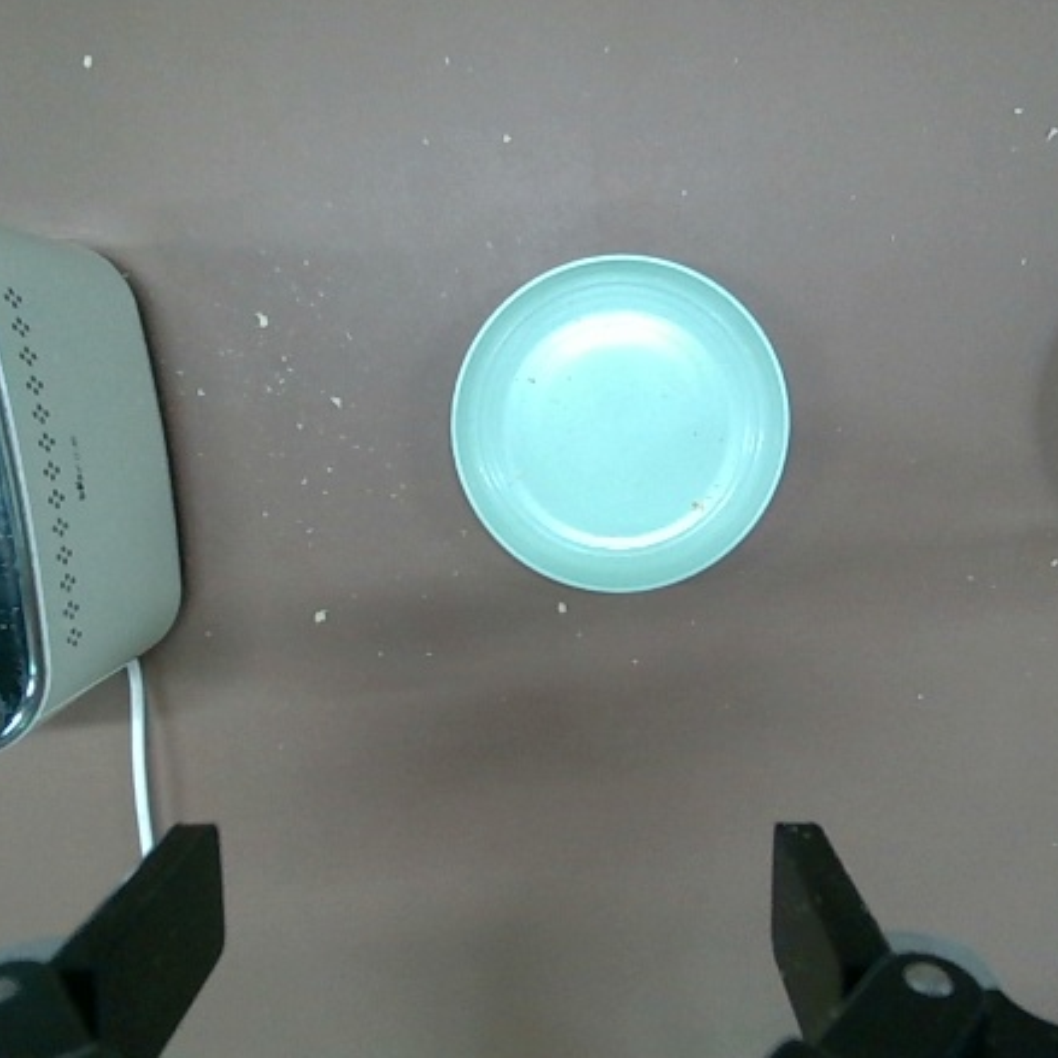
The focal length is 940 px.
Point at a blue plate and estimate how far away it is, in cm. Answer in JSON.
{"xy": [618, 418], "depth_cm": 56.5}
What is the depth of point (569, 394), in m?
0.56
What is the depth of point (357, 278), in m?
0.56
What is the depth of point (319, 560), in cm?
58.0
